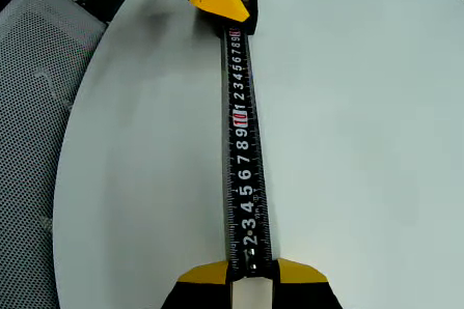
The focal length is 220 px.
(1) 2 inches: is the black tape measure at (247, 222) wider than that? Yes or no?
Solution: no
